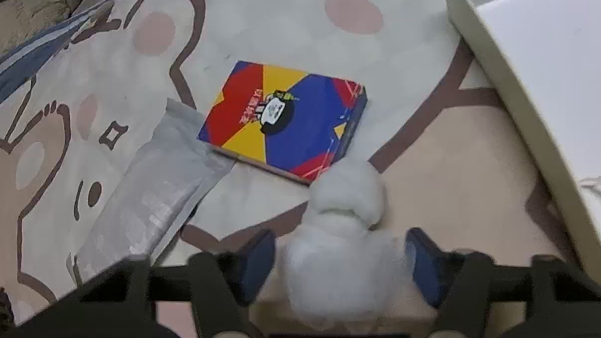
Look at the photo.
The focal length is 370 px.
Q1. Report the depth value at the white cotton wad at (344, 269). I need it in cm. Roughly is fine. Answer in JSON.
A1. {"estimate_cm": 14}

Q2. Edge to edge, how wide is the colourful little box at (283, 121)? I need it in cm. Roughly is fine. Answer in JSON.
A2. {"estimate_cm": 6}

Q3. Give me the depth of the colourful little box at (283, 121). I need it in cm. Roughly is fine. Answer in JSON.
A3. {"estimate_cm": 20}

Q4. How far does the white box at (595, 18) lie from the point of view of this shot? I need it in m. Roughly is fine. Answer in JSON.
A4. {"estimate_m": 0.18}

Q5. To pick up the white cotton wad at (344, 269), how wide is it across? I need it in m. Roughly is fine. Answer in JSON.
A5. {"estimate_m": 0.05}

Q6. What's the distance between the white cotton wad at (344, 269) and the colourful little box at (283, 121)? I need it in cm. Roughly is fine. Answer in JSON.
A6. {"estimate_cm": 9}

